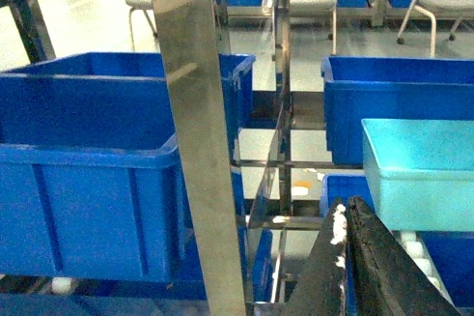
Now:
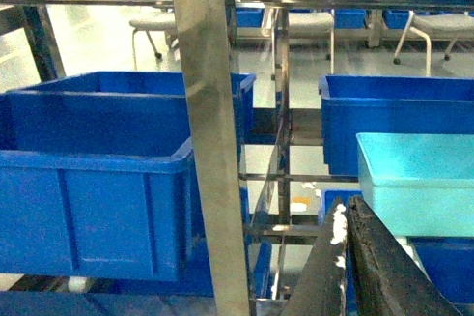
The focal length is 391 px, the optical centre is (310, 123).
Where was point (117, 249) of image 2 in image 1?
[103, 249]
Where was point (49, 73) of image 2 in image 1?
[38, 55]
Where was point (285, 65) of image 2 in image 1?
[285, 45]
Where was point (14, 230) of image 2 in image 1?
out of view
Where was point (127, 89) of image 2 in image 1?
[121, 71]
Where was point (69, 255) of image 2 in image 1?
[50, 256]
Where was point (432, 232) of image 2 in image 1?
[443, 227]
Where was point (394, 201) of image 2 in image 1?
[401, 194]
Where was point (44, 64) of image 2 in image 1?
[33, 45]
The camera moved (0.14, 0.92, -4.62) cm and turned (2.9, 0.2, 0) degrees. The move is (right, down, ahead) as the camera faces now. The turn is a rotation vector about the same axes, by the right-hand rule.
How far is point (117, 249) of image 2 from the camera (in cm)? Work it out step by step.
Match in image 1: (103, 249)
Lens distortion: small
Corrected for the turn = (103, 249) rotated by (-2.9, -0.2, 0) degrees = (98, 271)
Disparity in y = 271 − 249 = 22 px
Pixels from centre = 271 − 123 = 148 px
Depth = (focal length × move down − pixels from centre × move ahead) / disparity = (391 × 0.92 − 148 × (-4.62)) / 22 = (359.72 − (-683.76)) / 22 = 1043.48 / 22 = 47.4 cm
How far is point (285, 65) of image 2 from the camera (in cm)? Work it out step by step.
Match in image 1: (285, 45)
Lens distortion: small
Corrected for the turn = (285, 45) rotated by (-2.9, -0.2, 0) degrees = (284, 65)
Disparity in x = 284 − 285 = -1 px, too small to triangulate
Depth ≈ 108.8 cm
